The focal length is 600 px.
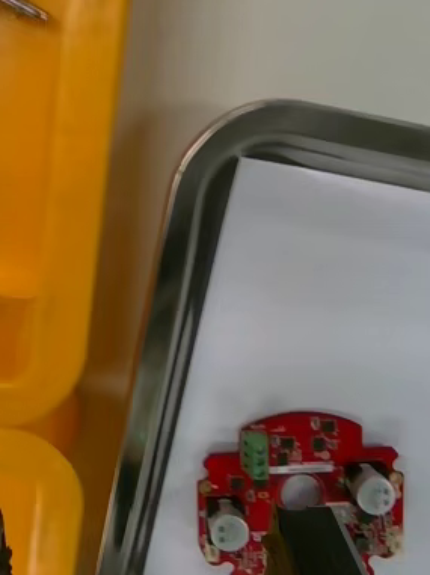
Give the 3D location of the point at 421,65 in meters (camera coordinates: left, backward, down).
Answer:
(-0.080, -0.234, -0.086)

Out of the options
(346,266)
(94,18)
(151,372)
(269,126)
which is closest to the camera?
(94,18)

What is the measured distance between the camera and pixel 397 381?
0.890ft

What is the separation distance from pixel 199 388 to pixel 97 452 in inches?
2.13

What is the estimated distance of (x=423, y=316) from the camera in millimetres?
264

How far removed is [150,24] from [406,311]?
6.19 inches

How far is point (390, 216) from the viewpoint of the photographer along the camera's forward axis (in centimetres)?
24.8

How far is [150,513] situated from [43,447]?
10.4 cm

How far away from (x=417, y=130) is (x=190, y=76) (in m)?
0.084

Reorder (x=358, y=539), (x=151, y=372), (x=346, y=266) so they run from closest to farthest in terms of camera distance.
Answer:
(x=151, y=372)
(x=346, y=266)
(x=358, y=539)

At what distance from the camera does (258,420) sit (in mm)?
267

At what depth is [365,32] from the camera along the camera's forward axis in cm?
22.7

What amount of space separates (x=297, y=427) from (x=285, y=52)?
0.157 meters

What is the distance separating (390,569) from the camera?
0.990 feet

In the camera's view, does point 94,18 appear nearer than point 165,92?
Yes

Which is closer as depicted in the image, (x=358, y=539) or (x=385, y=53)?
(x=385, y=53)

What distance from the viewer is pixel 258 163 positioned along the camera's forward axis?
23.2 cm

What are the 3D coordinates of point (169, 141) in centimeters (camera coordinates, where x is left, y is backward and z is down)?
(1.8, -22.8, -5.7)

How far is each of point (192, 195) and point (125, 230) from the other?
42 mm

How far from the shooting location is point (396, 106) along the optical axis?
0.778ft

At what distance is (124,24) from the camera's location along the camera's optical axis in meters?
0.153

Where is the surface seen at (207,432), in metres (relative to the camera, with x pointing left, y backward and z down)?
(0.004, -0.265, 0.063)
